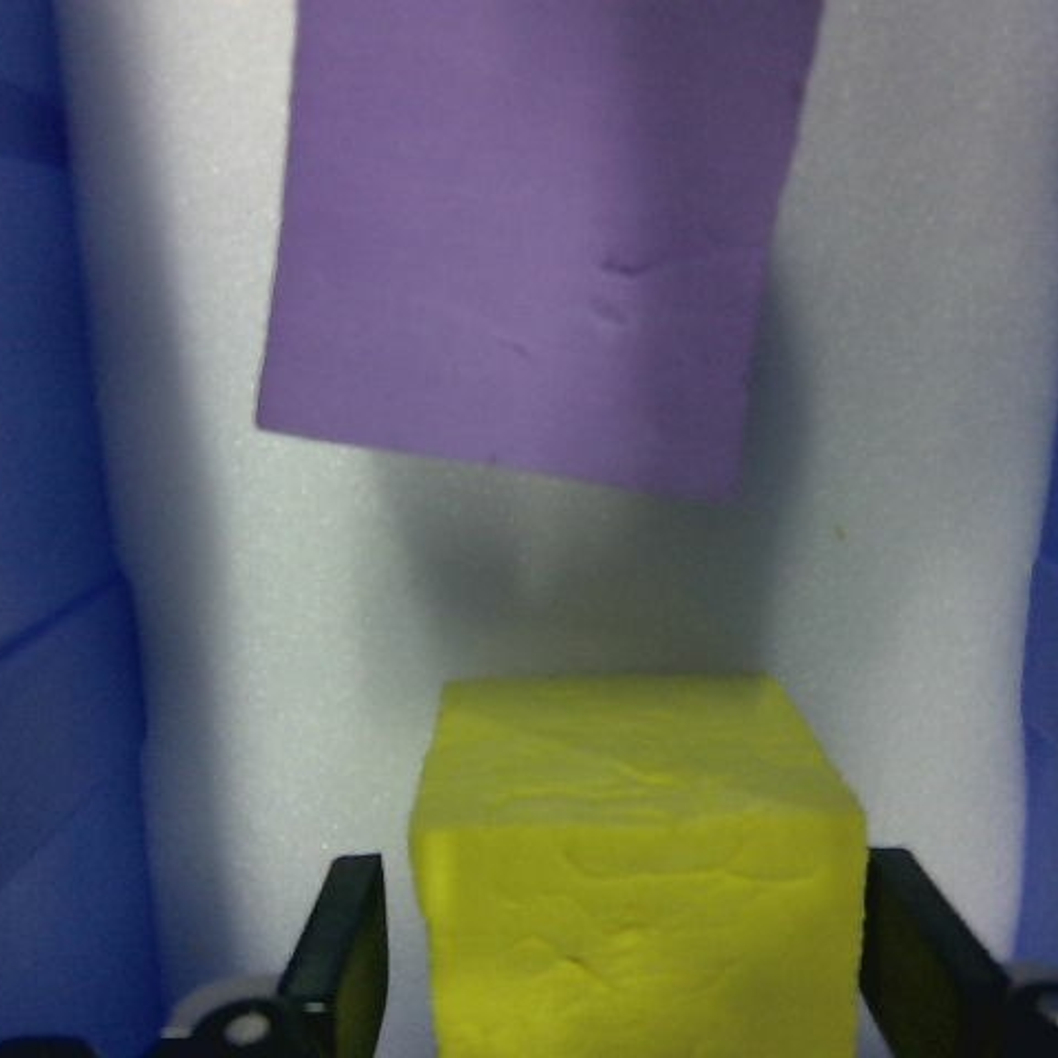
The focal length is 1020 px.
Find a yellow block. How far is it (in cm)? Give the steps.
Location: (633, 869)
Edge pixels: (413, 867), (865, 867)
Size in the image = 865 − 413 = 452 px
Physical size ≈ 6.1 cm
Distance from the camera = focal length × physical size ÷ size in the image = 1020 × 6.1 ÷ 452 = 13.8 cm
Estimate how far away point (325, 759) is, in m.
0.195
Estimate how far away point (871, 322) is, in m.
0.179
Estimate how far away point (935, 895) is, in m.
0.129
